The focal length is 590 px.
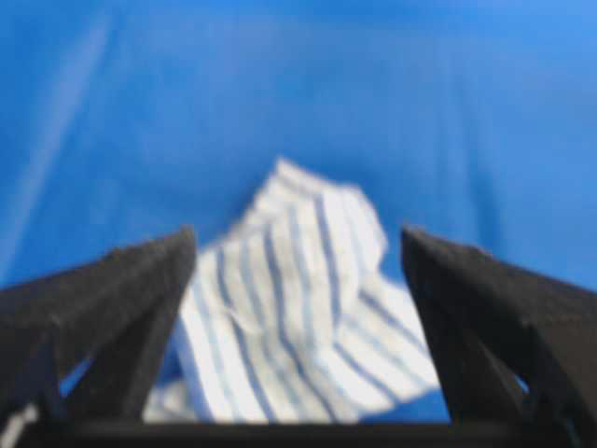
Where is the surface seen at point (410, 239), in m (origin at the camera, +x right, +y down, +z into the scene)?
(0.031, 0.005, 0.152)

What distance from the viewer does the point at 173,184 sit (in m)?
0.383

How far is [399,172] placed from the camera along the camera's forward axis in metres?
0.389

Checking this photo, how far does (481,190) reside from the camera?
38.1 cm

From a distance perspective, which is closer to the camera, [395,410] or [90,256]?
[395,410]

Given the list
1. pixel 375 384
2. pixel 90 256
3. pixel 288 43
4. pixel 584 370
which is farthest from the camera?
pixel 288 43

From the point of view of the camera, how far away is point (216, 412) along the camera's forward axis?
10.69 inches

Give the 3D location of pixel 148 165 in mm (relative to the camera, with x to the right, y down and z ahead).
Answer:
(-92, -36, 391)

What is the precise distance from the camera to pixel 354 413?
27.6 cm

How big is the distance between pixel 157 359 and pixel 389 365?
16.9 centimetres

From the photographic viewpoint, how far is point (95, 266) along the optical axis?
0.411ft

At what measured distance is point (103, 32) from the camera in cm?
46.8

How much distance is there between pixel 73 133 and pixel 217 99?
0.337 ft

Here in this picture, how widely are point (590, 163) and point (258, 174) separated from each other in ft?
0.729

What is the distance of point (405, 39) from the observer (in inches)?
18.50

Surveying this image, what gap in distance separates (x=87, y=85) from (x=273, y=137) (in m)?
0.146

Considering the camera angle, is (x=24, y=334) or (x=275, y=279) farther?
(x=275, y=279)
